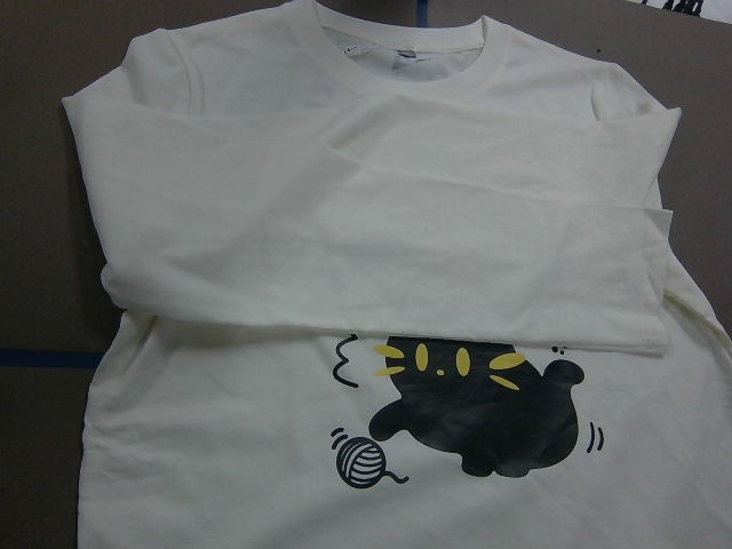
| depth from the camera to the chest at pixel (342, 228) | 15.4 inches |
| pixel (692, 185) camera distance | 19.4 inches |
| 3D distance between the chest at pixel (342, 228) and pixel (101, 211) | 6.4 inches |
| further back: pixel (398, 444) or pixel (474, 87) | pixel (474, 87) |
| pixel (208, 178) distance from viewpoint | 15.0 inches |
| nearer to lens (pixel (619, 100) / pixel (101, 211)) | pixel (101, 211) |
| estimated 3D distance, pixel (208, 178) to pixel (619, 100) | 15.3 inches |
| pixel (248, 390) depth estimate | 13.2 inches |
